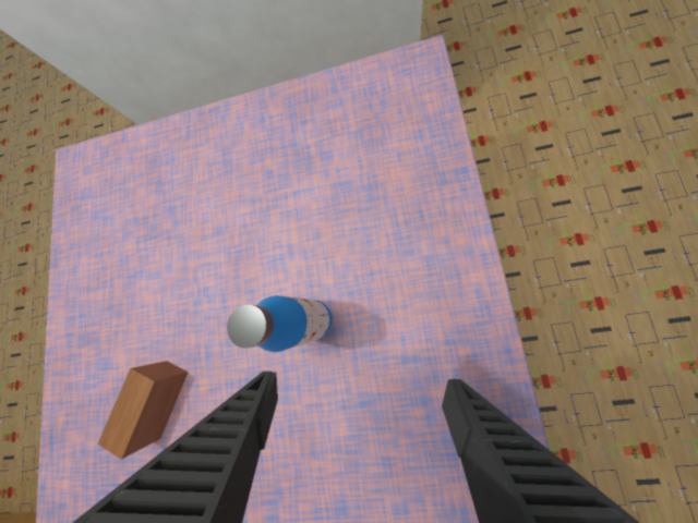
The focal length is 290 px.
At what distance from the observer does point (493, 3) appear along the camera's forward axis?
104.8cm

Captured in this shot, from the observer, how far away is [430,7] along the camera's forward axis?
43.13 inches

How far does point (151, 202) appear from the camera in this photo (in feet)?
1.408

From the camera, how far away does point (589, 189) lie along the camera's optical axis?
2.907 ft

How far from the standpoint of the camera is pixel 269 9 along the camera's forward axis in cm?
47.8

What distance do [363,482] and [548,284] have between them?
81.6 centimetres

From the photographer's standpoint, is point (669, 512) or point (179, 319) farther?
point (669, 512)

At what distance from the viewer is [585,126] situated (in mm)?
918

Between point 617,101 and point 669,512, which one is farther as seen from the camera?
point 617,101

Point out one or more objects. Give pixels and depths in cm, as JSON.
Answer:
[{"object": "bottle", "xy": [279, 323], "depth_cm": 22.4}, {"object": "block", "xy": [142, 408], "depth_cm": 32.0}]

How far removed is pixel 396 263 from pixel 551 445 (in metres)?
0.842

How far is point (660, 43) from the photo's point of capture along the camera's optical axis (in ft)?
3.008

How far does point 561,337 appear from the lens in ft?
2.742

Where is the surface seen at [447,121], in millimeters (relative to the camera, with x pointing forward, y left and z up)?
(362, -123, 175)

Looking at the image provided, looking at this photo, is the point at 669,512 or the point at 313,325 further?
the point at 669,512

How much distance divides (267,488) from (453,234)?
14.24 inches

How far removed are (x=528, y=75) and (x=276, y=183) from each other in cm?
105.6

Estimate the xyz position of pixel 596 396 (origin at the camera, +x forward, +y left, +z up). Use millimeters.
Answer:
(797, -680, -371)
